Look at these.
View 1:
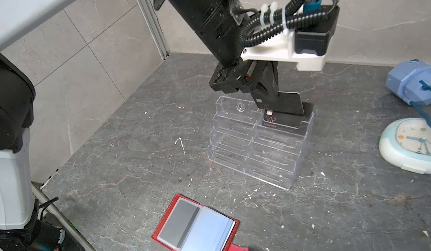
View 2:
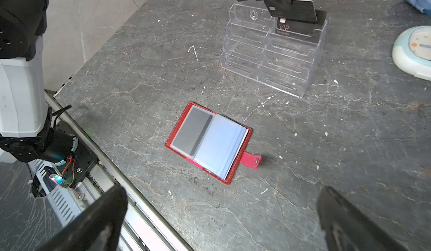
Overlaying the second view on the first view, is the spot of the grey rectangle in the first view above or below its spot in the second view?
below
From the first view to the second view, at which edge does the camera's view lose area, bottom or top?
top
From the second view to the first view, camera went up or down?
up
